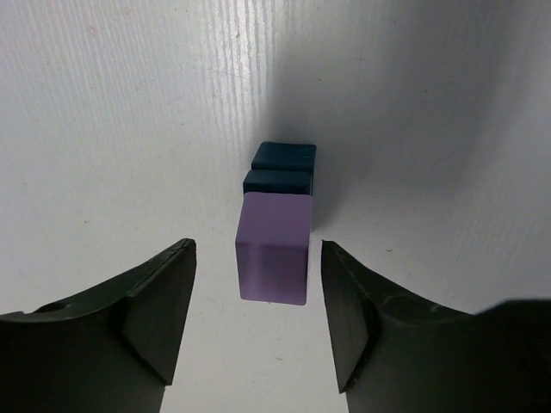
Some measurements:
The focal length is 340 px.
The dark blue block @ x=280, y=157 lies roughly 47 mm from the fingertips.
